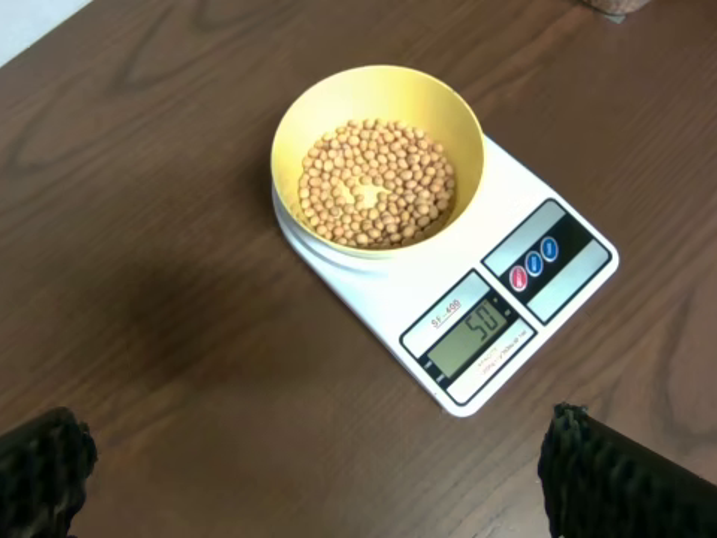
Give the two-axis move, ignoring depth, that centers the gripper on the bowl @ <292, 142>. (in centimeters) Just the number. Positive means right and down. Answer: (-1.7, -1.1)
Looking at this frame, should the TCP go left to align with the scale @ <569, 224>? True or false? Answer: False
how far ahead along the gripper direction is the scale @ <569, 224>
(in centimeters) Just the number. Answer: 22.4
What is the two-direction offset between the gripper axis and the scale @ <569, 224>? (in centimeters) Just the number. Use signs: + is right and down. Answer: (16.2, 3.9)
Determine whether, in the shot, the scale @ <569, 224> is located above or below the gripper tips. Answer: Above
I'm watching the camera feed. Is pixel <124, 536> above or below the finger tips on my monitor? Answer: Below
